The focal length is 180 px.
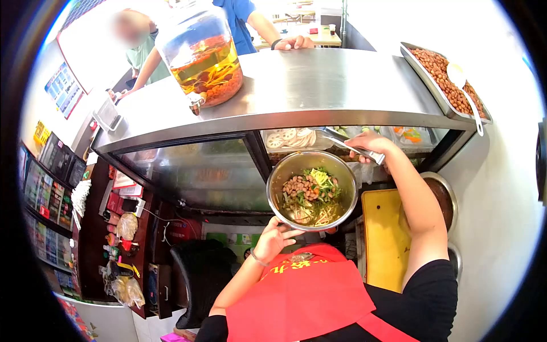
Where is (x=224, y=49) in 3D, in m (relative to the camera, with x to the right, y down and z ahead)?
(-0.109, -0.207, 0.256)

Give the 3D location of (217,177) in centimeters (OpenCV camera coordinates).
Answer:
(-33.7, 7.9, 83.9)

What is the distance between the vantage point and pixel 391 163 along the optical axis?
33.2 cm

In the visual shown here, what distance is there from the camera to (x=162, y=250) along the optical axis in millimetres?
764

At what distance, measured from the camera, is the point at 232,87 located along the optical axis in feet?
1.083

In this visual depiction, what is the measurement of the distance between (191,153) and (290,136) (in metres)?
0.397

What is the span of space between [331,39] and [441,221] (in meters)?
1.957

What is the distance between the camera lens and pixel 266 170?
528 mm

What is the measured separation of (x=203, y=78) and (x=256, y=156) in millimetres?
250

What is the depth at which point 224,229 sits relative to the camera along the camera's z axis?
1376 millimetres

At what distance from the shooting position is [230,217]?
3.900 ft

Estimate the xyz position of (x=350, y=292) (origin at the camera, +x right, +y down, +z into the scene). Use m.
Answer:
(0.110, 0.217, 0.216)

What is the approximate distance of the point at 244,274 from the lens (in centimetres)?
34.0

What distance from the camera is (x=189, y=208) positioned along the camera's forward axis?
1.093 meters

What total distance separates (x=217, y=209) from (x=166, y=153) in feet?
2.110

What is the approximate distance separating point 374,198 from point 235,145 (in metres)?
0.595

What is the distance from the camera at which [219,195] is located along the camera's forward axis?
1.024 meters
